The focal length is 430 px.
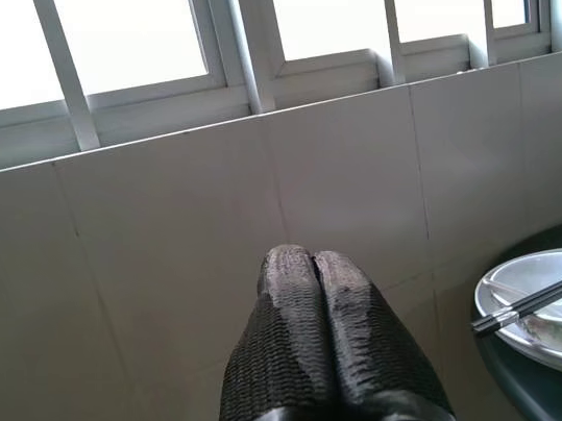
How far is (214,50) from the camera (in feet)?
1.547

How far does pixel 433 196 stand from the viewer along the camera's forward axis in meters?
0.517

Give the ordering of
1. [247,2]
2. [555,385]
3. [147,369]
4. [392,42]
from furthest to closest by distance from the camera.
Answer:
[392,42] > [247,2] > [147,369] > [555,385]

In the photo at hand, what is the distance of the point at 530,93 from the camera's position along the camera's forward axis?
1.864 feet

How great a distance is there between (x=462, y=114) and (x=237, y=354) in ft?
1.728

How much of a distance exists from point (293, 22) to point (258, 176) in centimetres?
22.0

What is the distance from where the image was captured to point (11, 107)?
1.279 feet

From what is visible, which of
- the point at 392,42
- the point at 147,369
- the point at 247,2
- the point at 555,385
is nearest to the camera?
the point at 555,385

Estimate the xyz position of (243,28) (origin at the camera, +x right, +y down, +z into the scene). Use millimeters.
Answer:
(-40, -193, 453)

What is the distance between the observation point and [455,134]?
20.44 inches

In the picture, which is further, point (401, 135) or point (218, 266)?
point (401, 135)

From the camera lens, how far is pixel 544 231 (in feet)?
2.000

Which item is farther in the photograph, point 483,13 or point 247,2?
point 483,13

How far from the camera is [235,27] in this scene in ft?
1.533

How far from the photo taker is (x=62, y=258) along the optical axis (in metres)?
0.347

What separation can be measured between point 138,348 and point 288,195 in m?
0.203

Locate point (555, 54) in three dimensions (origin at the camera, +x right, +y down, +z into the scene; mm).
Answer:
(377, -214, 581)

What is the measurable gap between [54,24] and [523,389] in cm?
49.9

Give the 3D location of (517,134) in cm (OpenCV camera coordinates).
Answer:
(31.9, -10.2, 56.7)

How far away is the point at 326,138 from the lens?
44.2 cm

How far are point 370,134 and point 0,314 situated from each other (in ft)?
1.260

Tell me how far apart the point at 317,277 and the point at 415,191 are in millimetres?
452

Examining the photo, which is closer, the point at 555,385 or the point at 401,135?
the point at 555,385
